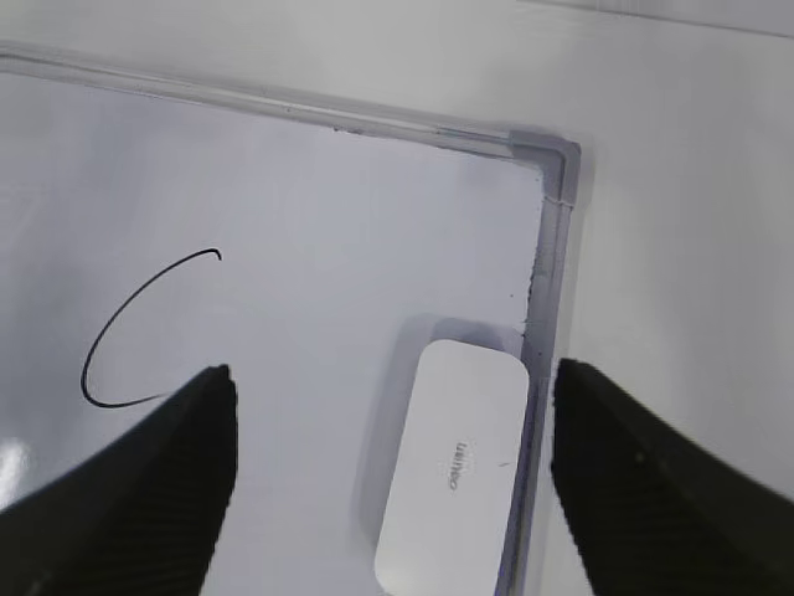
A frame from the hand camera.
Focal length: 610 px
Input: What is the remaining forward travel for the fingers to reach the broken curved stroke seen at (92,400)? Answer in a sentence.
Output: Projected onto the approach axis, the distance from the fingertips to the broken curved stroke seen at (92,400) comes to 0.201 meters.
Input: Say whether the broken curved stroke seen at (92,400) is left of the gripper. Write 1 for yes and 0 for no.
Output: 1
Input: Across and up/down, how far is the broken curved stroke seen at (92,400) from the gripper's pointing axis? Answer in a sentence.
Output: In the end effector's frame, pointing the fingers straight at the broken curved stroke seen at (92,400) calls for a shift of 0.172 meters to the left and 0.141 meters down.
